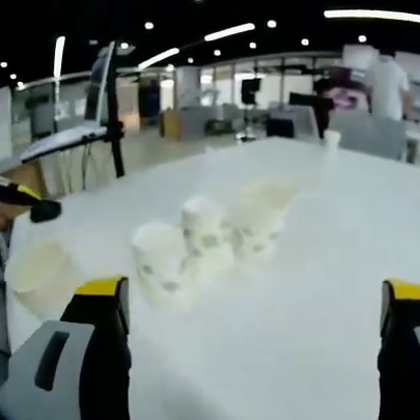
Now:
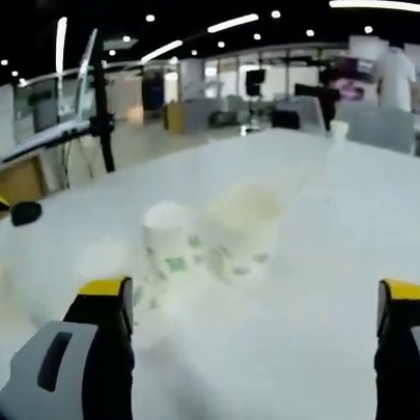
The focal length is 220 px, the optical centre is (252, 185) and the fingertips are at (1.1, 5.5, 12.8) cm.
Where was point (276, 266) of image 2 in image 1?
[278, 263]
